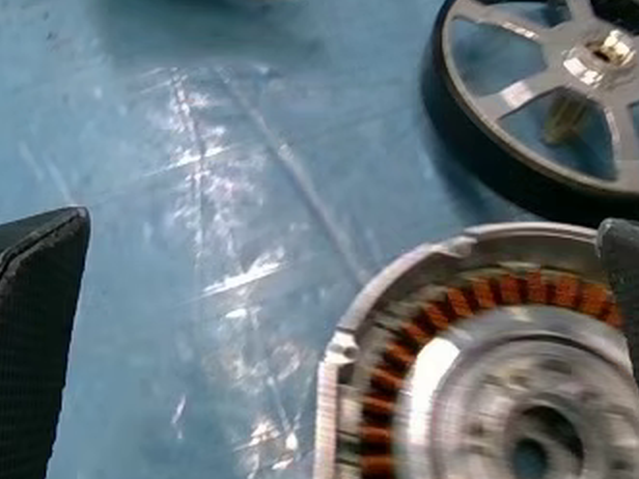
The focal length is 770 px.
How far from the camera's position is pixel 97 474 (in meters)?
0.192

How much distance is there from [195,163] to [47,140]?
46 millimetres

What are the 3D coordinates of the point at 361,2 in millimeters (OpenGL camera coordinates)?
(13, 74, -233)

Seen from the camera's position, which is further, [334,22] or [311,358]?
[334,22]

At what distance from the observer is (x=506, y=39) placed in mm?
225

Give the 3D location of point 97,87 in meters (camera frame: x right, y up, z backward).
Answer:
(-0.068, 0.046, -0.226)

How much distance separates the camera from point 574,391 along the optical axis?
0.572 feet

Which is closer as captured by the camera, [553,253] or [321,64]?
[553,253]

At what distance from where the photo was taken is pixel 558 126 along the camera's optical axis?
20.2 centimetres

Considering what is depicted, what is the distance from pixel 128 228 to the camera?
21.2 centimetres

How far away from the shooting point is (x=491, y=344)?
0.582 feet

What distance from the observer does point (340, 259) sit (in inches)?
8.21

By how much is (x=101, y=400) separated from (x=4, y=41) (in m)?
0.119

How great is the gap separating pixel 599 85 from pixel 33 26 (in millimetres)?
169

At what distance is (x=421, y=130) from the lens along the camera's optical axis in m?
0.219

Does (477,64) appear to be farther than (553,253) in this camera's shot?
Yes

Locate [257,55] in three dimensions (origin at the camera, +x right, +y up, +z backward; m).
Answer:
(-0.019, 0.056, -0.228)

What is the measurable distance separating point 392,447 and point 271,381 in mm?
40

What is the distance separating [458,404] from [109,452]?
3.44 inches

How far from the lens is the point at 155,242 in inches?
8.28

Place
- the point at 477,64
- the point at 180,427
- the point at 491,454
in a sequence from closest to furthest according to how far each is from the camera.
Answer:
the point at 491,454 < the point at 180,427 < the point at 477,64

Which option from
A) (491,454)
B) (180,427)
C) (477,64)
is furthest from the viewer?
(477,64)

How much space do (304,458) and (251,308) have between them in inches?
1.57
